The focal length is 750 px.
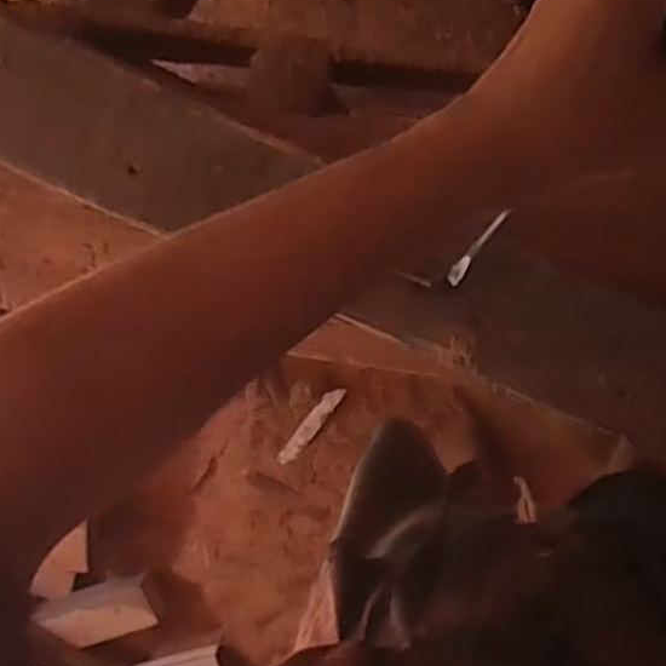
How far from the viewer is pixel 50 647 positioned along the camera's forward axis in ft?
3.827

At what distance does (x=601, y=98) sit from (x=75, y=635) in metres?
1.248

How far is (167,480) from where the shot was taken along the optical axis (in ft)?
4.240

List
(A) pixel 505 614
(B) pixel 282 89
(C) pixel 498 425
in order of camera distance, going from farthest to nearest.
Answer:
(C) pixel 498 425 → (B) pixel 282 89 → (A) pixel 505 614

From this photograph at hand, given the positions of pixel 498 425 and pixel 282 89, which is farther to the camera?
pixel 498 425

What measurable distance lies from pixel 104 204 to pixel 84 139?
3.2cm

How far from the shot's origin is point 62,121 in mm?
416

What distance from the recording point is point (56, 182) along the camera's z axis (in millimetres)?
421

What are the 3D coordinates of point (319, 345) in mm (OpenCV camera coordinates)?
(-7, 10, 515)

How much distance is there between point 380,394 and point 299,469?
0.616 feet

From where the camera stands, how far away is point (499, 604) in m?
0.371

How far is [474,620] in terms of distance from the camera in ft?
1.199

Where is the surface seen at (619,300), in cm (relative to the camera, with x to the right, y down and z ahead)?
(14.2, -1.6, 36.0)

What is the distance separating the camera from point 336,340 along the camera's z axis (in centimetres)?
51.3

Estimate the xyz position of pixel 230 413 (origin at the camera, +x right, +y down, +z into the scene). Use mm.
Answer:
(-163, 137, 1271)

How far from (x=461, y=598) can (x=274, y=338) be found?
0.188m

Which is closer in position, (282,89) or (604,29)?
(604,29)

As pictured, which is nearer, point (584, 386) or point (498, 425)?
point (584, 386)

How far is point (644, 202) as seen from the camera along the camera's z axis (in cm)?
34.0

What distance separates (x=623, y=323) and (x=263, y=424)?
948 millimetres

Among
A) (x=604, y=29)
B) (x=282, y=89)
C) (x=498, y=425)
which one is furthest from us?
(x=498, y=425)

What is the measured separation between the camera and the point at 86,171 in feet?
1.368

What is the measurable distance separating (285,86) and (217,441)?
85.2cm
